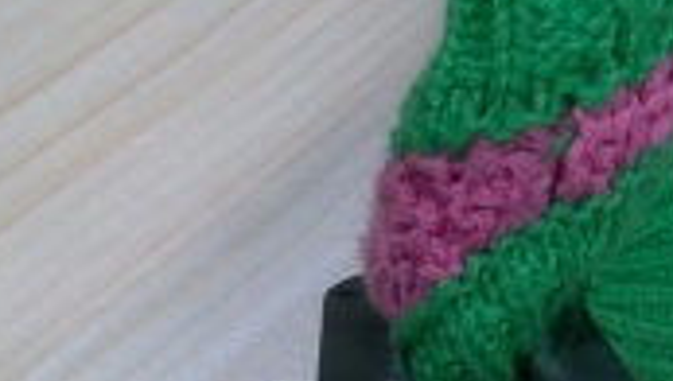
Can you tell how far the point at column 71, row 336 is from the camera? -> approximately 15.7 centimeters
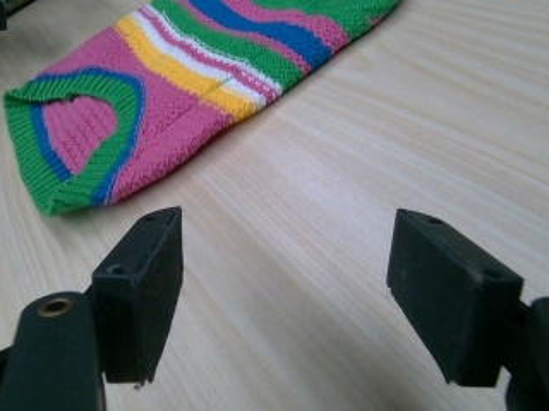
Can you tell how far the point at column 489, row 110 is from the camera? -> approximately 16.1 centimeters
